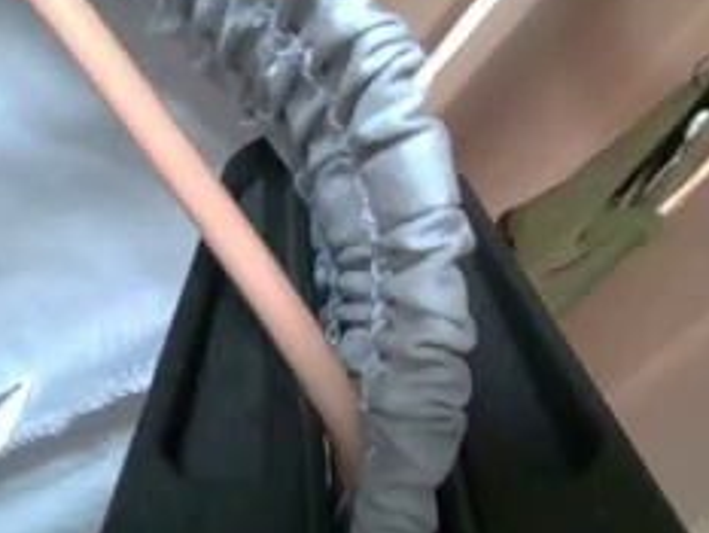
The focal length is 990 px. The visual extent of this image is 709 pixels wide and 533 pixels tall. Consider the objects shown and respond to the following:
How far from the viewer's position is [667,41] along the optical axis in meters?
0.597

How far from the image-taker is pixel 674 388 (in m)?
0.703

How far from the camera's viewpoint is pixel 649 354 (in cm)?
70.0

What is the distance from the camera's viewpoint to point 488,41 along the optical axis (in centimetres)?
66.8

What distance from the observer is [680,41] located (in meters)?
0.598

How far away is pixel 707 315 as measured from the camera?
2.184 feet
